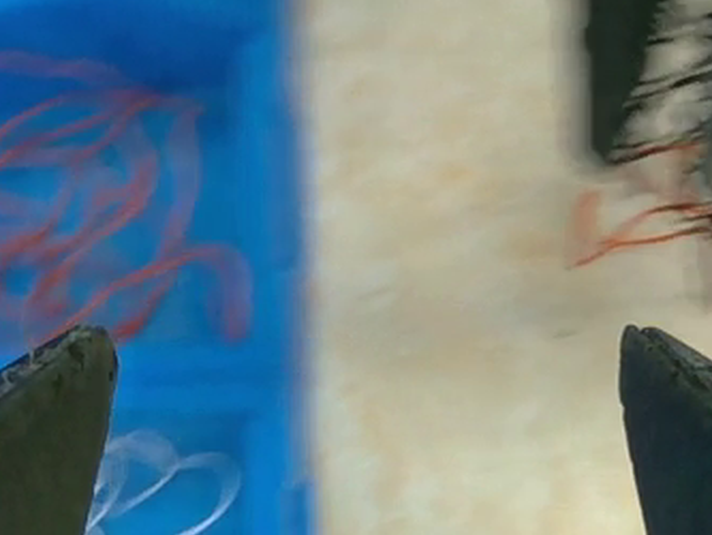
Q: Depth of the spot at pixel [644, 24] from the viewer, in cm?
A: Somewhere near 19.7 cm.
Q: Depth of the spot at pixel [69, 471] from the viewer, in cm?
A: Somewhere near 13.0 cm.
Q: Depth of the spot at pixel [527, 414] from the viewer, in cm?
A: Somewhere near 38.4 cm.
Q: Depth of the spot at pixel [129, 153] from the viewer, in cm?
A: Somewhere near 44.0 cm.
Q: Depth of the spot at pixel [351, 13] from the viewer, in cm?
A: Somewhere near 42.7 cm.
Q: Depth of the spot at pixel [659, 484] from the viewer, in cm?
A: Somewhere near 12.9 cm.
